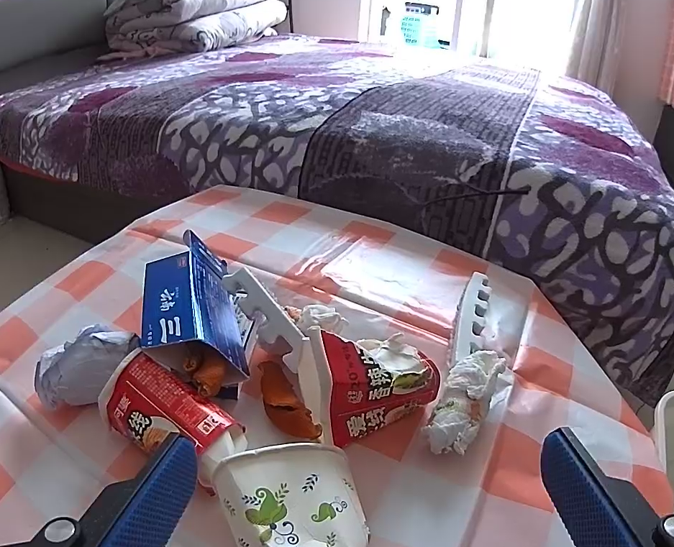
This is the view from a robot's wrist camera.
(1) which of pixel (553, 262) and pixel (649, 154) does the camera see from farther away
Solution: pixel (649, 154)
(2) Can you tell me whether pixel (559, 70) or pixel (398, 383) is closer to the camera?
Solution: pixel (398, 383)
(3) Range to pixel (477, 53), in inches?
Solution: 88.1 inches
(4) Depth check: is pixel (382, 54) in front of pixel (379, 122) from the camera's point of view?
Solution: no
